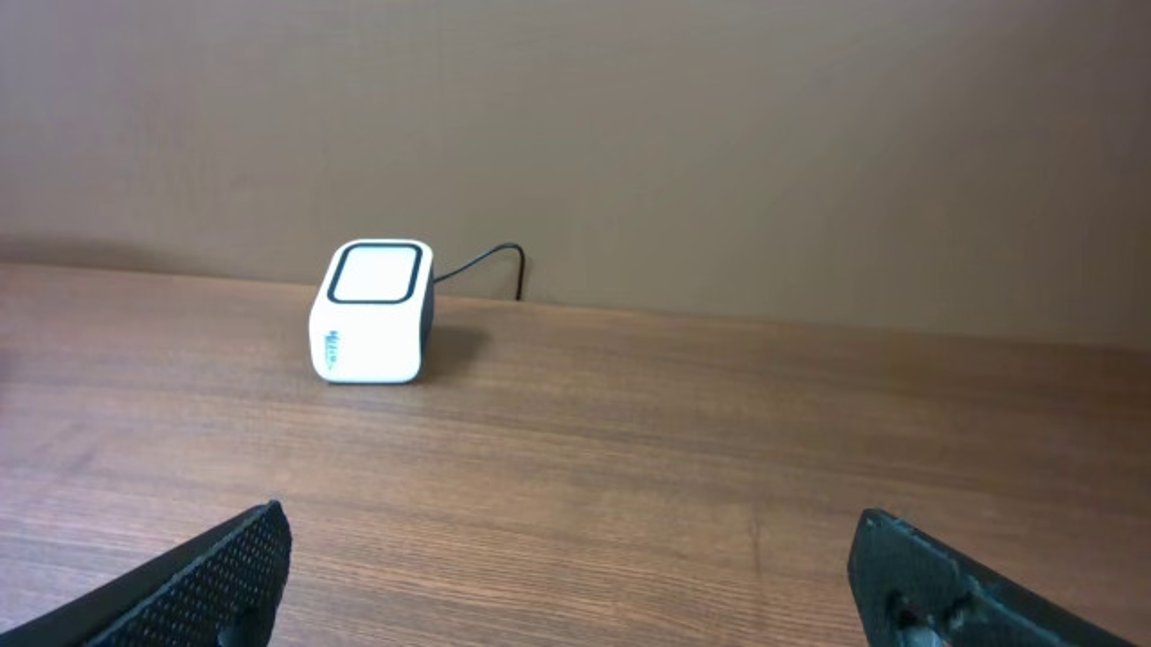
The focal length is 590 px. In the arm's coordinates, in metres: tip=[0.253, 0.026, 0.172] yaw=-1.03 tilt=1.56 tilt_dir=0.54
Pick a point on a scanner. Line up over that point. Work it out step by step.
Scanner: at (371, 315)
Spot straight below the gripper: below the picture
Offset right in the picture ≈ -0.158 m
Offset up in the picture ≈ 0.355 m
Picture right, in the arm's axes = (cos(yaw), sin(yaw)) = (cos(-1.03), sin(-1.03)) = (0.515, -0.857)
Picture up, in the arm's axes = (-sin(yaw), cos(yaw)) = (0.857, 0.515)
Move = offset right * picture right + offset up * picture up = -0.158 * (0.515, -0.857) + 0.355 * (0.857, 0.515) = (0.223, 0.318) m
New position = tip + move = (0.253, 0.026) + (0.223, 0.318) = (0.476, 0.344) m
Length of the move = sqrt(0.223^2 + 0.318^2) = 0.388 m
Already lined up (within 0.02 m)? 0.388 >= 0.02, so no
